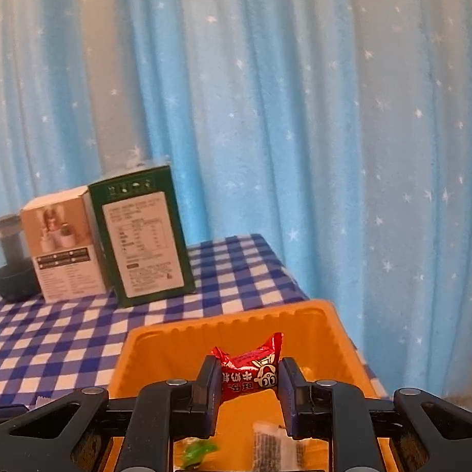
Would the green box at column 135, row 205 appear on the left or right if this photo were shown mirrored?
Right.
Which direction, right or left, would you tug the green box at column 135, row 205 to get it nearer the middle of the image?
Right.
